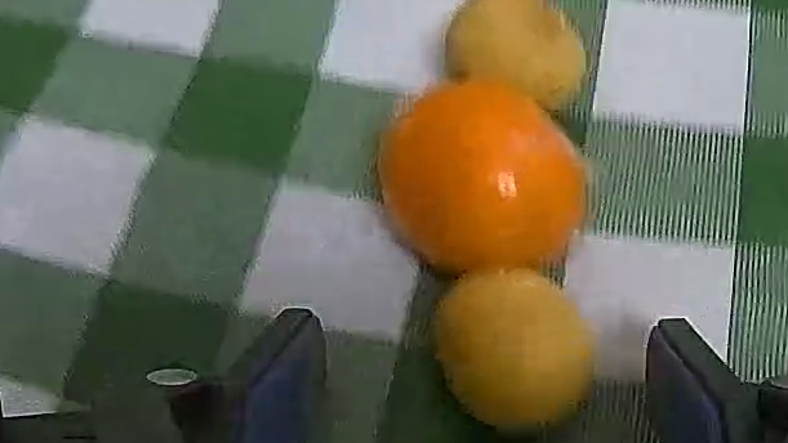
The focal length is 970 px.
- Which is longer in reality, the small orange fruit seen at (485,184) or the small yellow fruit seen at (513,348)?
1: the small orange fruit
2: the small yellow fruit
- 1
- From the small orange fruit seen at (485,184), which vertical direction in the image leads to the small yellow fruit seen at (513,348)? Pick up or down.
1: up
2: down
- 2
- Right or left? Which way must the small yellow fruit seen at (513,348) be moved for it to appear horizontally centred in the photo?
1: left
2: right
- 1
